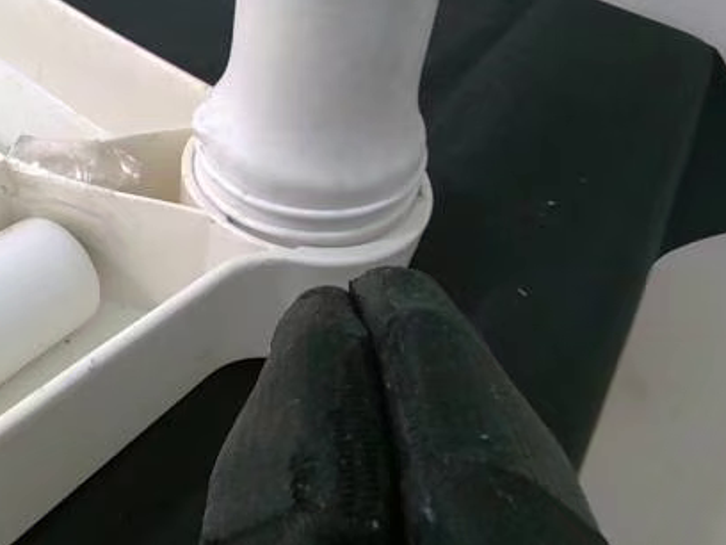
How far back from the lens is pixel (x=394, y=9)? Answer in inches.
It's 6.8 in away.

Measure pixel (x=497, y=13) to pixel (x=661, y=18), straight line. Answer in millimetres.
My estimate is 92 mm.

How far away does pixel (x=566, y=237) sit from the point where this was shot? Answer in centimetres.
29.2 cm, roughly.

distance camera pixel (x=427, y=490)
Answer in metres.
That's 0.062 m.

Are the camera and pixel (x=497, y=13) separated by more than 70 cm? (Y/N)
N

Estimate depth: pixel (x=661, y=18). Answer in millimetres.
Pixel (x=661, y=18) sits about 413 mm away.

